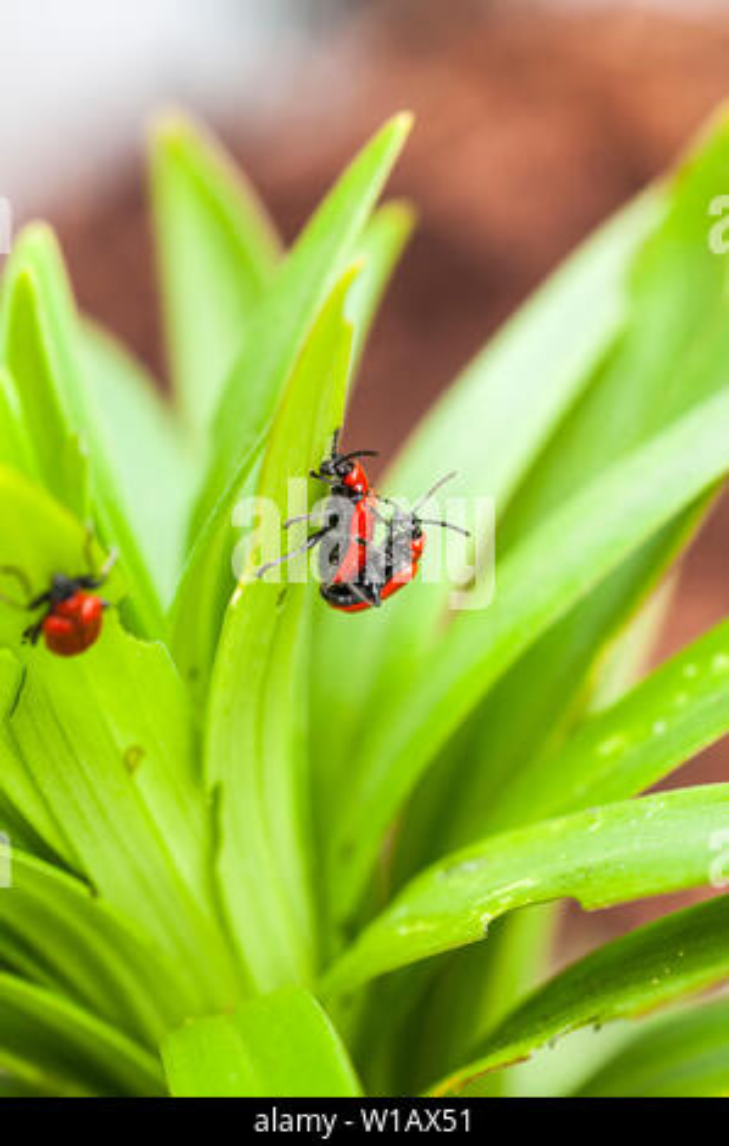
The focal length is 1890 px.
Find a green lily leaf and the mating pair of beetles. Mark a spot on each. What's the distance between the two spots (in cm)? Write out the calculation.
Green lily leaf: at (274, 696), depth ≈ 10.3 cm
Mating pair of beetles: at (357, 535), depth ≈ 9.8 cm
Offset across the image ≈ 1.0 cm
Depth offset = 10.3 − 9.8 = 0.5 cm
Straight-line distance = √(offset across the image² + depth offset²) = √(1.0² + 0.5²) = 1.1 cm
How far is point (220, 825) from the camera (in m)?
0.104
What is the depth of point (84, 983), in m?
0.109
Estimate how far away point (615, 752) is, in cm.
10.7
